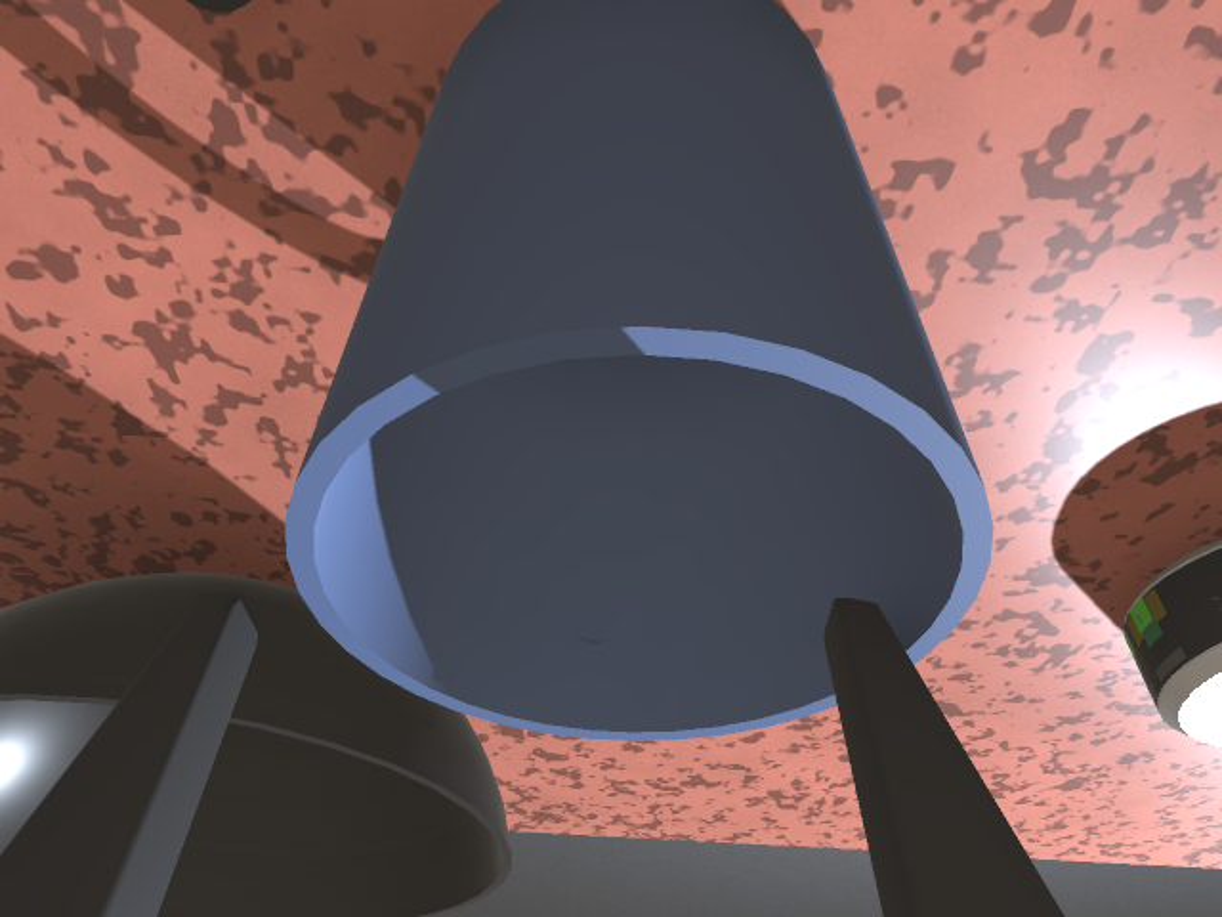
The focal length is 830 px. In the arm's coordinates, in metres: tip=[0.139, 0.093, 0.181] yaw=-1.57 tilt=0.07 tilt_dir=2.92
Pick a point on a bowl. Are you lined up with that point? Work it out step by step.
Bowl: at (264, 786)
Spot straight below the gripper: (572, 241)
Error right in the image ≈ -0.134 m
Error up in the image ≈ -0.241 m
Image right, in the arm's axes = (cos(yaw), sin(yaw)) = (cos(-1.57), sin(-1.57)) = (0.001, -1.000)
Image up, in the arm's axes = (-sin(yaw), cos(yaw)) = (1.000, 0.001)
Move = error right × image right + error up × image up = -0.134 × (0.001, -1.000) + (-0.241) × (1.000, 0.001) = (-0.241, 0.134) m
Target = tip + move = (0.139, 0.093) + (-0.241, 0.134) = (-0.102, 0.227) m
Length of the move = √((-0.241)² + 0.134²) = 0.276 m
Lined up (within 0.02 m)? 0.276 ≥ 0.02, so no
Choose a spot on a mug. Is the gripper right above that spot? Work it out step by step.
Mug: at (634, 472)
Spot straight below the gripper: (572, 241)
Error right in the image ≈ 0.013 m
Error up in the image ≈ -0.024 m
Image right, in the arm's axes = (cos(yaw), sin(yaw)) = (cos(-1.57), sin(-1.57)) = (0.001, -1.000)
Image up, in the arm's axes = (-sin(yaw), cos(yaw)) = (1.000, 0.001)
Move = error right × image right + error up × image up = 0.013 × (0.001, -1.000) + (-0.024) × (1.000, 0.001) = (-0.024, -0.013) m
Target = tip + move = (0.139, 0.093) + (-0.024, -0.013) = (0.115, 0.080) m
Length of the move = √((-0.024)² + (-0.013)²) = 0.027 m
Lined up (within 0.02 m)? 0.027 ≥ 0.02, so no
